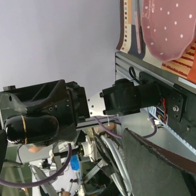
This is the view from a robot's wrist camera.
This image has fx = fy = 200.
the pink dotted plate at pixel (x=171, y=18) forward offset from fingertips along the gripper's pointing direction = 324 millimeters
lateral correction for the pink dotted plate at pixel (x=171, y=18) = right by 218 millimeters
